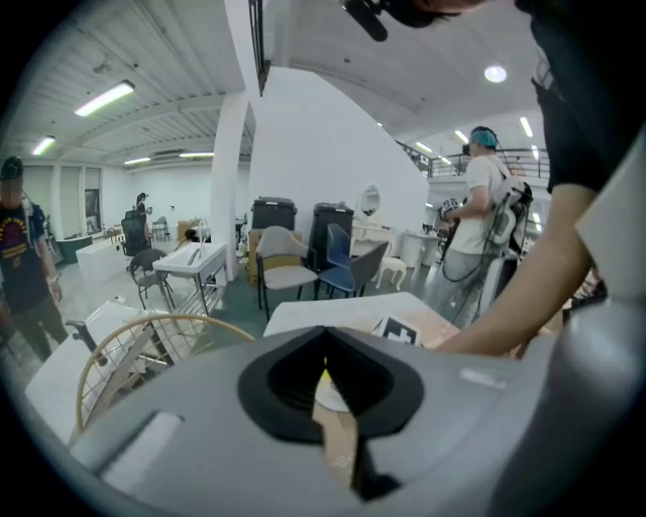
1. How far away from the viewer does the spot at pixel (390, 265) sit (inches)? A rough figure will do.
76 inches.
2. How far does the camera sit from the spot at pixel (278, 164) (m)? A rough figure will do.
2.25 meters.
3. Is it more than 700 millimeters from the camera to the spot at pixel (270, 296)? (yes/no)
Yes.
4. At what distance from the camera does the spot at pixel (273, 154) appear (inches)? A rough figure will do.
86 inches.
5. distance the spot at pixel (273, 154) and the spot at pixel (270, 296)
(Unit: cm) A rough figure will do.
219 centimeters.
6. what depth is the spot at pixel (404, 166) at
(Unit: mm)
2977 millimeters.
